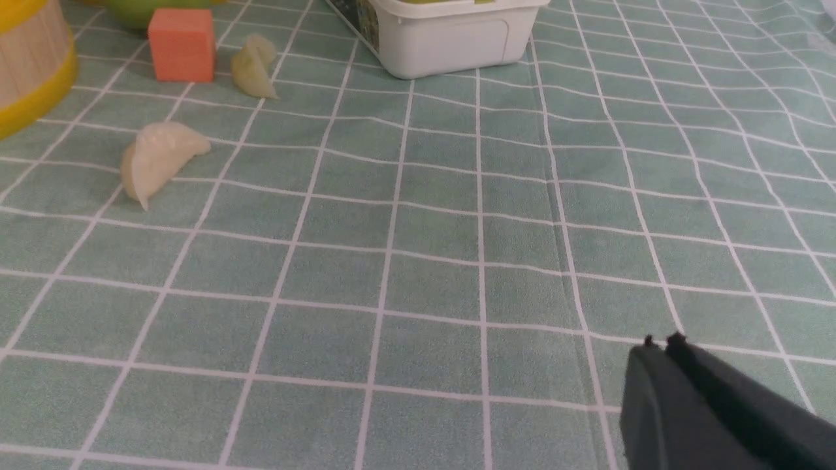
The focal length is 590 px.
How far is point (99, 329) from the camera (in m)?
0.247
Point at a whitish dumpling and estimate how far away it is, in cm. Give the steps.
Position in the image: (160, 160)
Edges: (123, 188), (189, 127)
Apparent size = √((189 - 123)² + (188 - 127)²) = 90 px
Actual size ≈ 4.9 cm
Distance from the camera = focal length · actual size / apparent size = 590 · 4.9 / 90 = 32.1 cm
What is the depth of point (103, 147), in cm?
33.4
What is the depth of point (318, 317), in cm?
26.4
